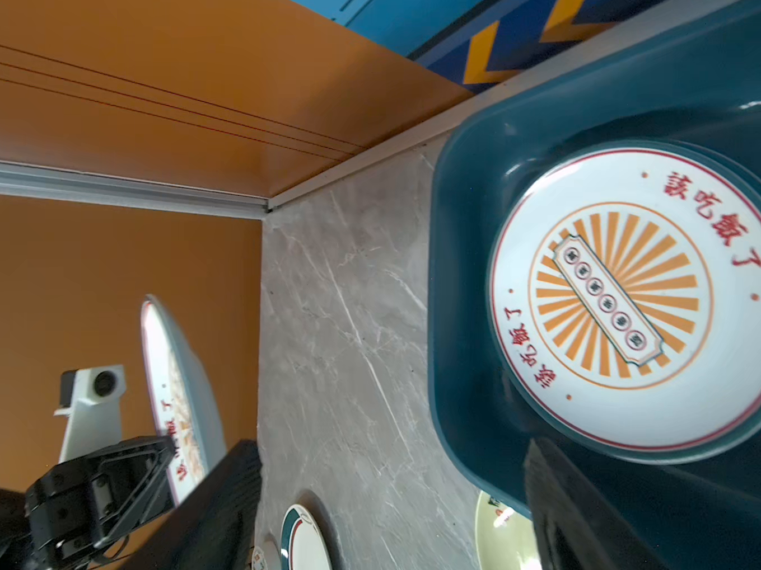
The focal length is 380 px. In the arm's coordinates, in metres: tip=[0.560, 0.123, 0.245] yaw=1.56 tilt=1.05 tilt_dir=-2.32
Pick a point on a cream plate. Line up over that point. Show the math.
Cream plate: pixel (506, 544)
Where the gripper would land: (662, 370)
Gap right in the image ≈ -0.134 m
Gap up in the image ≈ -0.151 m
Image right, in the arm's axes = (cos(yaw), sin(yaw)) = (cos(1.56), sin(1.56)) = (0.011, 1.000)
Image up, in the arm's axes = (-sin(yaw), cos(yaw)) = (-1.000, 0.011)
Move = gap right · image right + gap up · image up = -0.134 · (0.011, 1.000) + (-0.151) · (-1.000, 0.011) = (0.150, -0.136) m
New position = tip + move = (0.560, 0.123) + (0.150, -0.136) = (0.710, -0.013) m
Length of the move = √(0.150² + (-0.136)²) = 0.202 m
Already lined up (within 0.02 m)? 0.202 ≥ 0.02, so no
